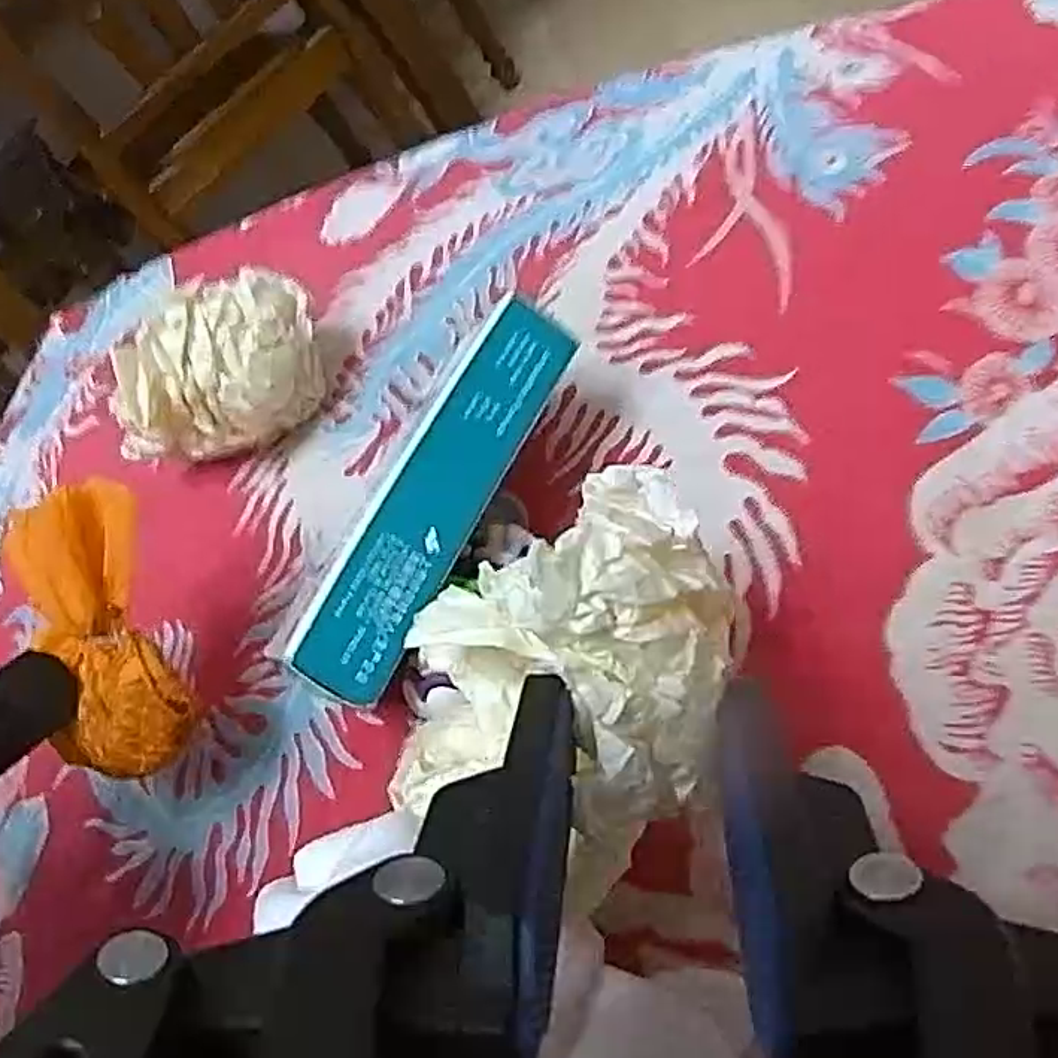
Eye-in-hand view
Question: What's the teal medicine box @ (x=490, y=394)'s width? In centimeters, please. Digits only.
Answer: 2.0

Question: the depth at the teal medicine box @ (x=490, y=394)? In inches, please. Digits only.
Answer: 7.2

